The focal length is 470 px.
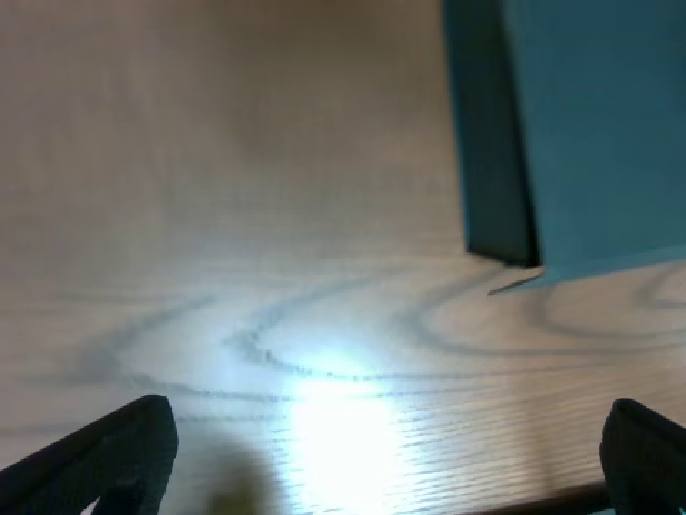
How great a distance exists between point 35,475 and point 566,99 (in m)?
0.25

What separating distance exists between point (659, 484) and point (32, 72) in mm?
334

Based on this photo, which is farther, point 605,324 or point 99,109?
point 605,324

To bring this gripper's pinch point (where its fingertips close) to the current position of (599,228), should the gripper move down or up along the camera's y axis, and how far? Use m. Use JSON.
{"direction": "up", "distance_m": 0.049}

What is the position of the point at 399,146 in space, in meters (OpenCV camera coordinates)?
(0.038, -0.073, 0.305)

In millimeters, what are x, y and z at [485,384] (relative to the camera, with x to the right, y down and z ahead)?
(106, 94, 337)

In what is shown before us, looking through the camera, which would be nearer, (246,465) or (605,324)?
(246,465)

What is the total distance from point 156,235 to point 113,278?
36 mm

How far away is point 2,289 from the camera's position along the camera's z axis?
287 millimetres

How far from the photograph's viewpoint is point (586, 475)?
14.17 inches

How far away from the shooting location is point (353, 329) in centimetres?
31.8

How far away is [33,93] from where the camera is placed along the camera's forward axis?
275 millimetres

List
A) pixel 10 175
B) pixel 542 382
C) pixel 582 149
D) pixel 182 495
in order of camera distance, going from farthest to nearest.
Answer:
pixel 542 382 → pixel 182 495 → pixel 10 175 → pixel 582 149

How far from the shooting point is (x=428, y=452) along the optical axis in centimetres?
33.8

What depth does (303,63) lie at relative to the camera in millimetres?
291

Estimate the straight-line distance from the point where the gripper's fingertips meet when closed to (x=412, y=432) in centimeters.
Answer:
26.1

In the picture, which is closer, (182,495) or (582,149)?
(582,149)

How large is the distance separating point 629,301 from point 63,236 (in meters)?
0.40

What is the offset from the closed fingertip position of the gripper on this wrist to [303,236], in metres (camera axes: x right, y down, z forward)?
(-0.033, -0.047, 0.210)

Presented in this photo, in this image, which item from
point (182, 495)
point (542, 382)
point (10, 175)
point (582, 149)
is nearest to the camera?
point (582, 149)

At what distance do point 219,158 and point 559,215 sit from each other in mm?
201

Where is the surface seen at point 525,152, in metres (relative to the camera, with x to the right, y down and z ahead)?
(0.093, -0.054, 0.229)

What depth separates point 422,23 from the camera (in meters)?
0.30

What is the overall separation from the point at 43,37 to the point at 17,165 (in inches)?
2.85

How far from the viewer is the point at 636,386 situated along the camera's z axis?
13.98 inches

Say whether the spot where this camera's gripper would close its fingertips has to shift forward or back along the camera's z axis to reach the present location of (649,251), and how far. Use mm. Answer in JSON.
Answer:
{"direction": "forward", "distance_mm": 143}

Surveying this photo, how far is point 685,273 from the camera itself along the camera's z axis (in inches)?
13.66
